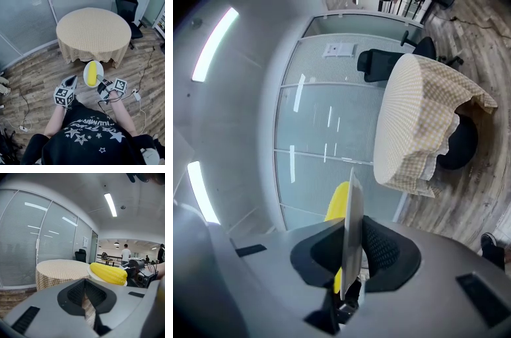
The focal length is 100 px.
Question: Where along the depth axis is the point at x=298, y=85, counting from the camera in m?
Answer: 1.22m

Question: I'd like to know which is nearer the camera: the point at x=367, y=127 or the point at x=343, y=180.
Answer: the point at x=367, y=127

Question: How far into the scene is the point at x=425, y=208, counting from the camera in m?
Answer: 0.87m

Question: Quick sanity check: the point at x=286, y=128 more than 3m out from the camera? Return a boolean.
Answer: false

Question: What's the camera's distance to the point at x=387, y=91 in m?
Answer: 0.70m

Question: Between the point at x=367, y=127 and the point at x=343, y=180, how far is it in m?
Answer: 0.84m

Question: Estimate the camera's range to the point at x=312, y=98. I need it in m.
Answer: 1.25m

